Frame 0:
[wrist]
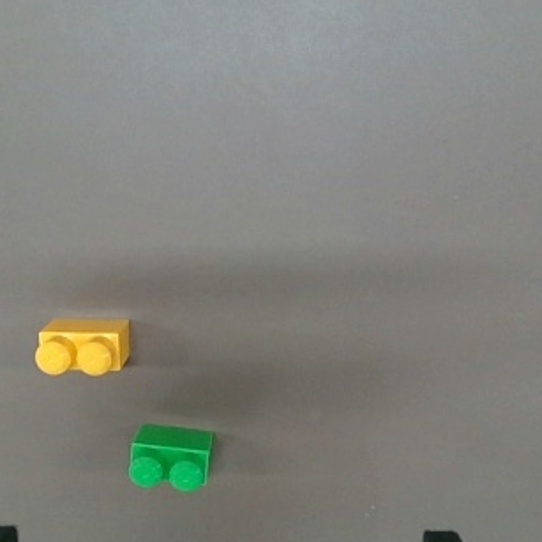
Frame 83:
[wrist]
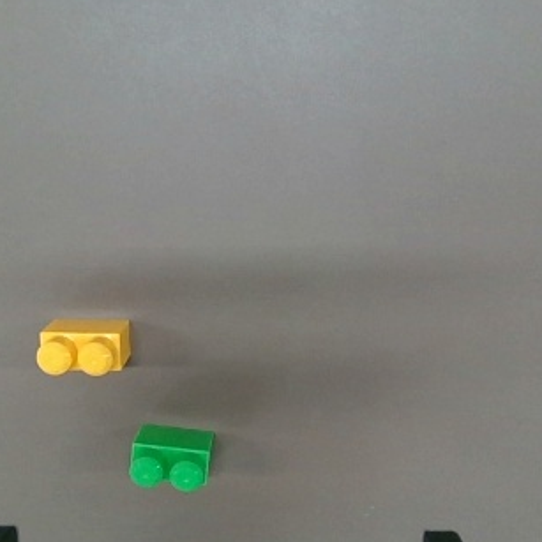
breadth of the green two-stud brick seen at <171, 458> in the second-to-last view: 6.5 cm
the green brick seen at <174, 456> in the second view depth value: 54.4 cm
